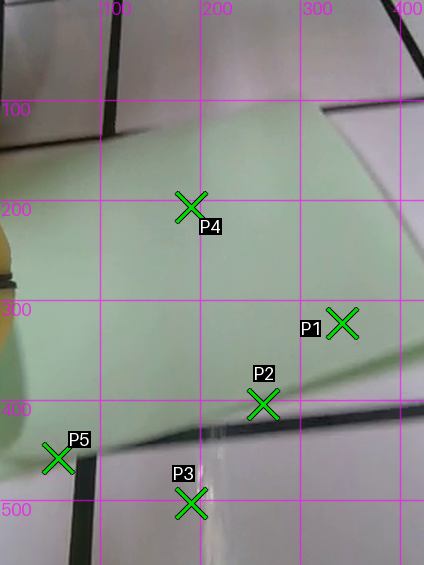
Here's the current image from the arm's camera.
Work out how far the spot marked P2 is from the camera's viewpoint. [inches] Roughly 4.8 in.
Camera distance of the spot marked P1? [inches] Roughly 5.3 in.
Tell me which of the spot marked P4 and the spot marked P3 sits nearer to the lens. The spot marked P3.
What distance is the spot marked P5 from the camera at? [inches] Roughly 4.7 in.
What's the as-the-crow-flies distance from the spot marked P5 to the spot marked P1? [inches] Roughly 2.6 in.
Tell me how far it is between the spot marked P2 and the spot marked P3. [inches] Roughly 0.9 in.
